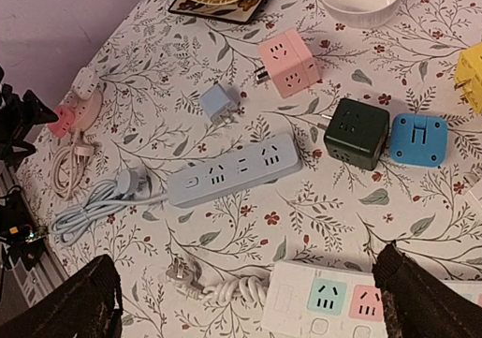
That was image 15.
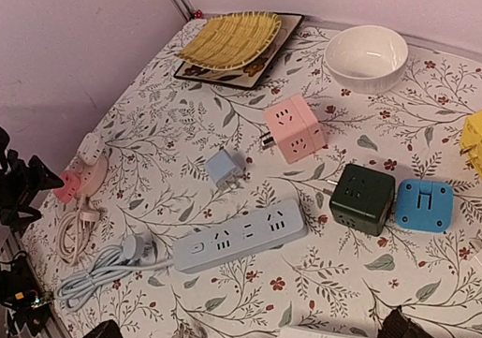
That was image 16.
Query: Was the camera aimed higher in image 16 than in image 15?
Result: Yes.
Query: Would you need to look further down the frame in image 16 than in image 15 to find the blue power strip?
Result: Yes.
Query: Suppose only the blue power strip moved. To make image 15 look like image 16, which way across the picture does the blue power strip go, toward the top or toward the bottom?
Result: Toward the bottom.
